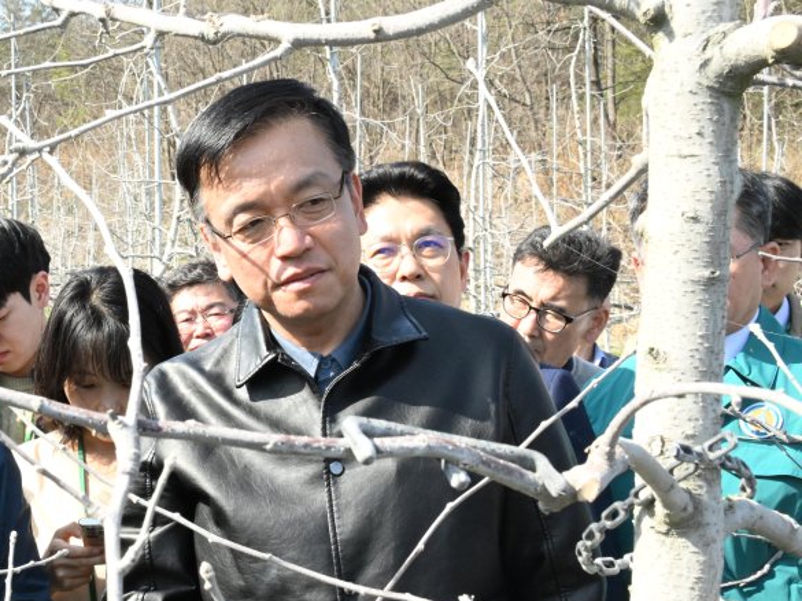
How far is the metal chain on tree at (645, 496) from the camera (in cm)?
81.9
